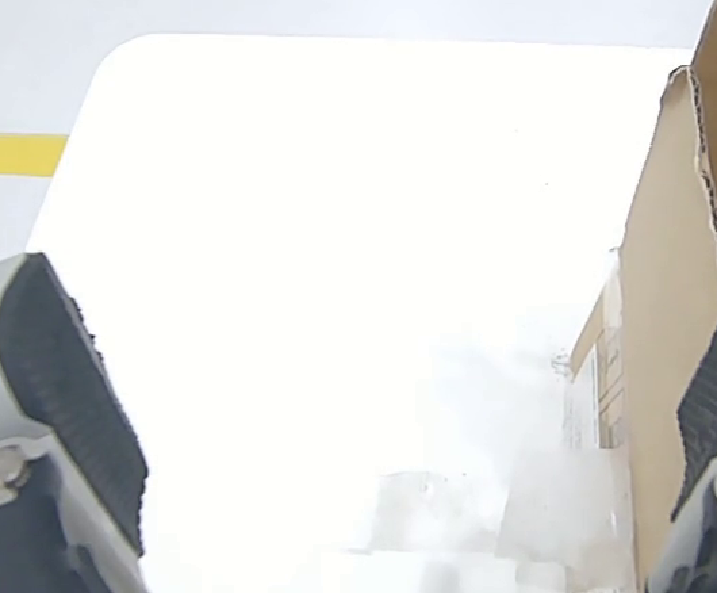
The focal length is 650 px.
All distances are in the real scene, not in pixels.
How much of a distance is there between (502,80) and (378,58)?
0.107m

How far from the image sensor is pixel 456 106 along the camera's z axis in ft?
1.696

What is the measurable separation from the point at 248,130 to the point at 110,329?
190 mm

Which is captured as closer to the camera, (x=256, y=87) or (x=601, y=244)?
(x=601, y=244)

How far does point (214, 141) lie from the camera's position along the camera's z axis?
1.730 ft

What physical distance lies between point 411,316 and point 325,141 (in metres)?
0.165

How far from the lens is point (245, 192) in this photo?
0.505 metres

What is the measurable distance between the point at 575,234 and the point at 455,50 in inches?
7.72

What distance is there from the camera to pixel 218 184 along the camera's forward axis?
0.511 m

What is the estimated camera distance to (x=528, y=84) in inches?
20.40

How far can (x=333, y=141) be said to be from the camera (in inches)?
20.30

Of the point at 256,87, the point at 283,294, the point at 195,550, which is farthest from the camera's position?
the point at 256,87

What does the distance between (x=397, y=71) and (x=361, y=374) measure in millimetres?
263

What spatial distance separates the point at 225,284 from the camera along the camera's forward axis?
47.4 centimetres

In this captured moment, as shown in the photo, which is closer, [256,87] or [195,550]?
[195,550]

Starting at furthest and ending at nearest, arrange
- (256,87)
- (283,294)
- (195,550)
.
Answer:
1. (256,87)
2. (283,294)
3. (195,550)

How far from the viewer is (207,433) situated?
0.431m

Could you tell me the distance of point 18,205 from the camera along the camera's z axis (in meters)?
1.305

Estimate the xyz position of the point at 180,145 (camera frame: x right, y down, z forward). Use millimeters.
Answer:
(-145, -123, 530)

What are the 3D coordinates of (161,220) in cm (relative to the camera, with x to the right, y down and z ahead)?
(-15.1, -5.9, 50.3)

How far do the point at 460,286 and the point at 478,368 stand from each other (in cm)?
6.1

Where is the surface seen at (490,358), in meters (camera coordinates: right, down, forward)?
(0.089, 0.041, 0.432)
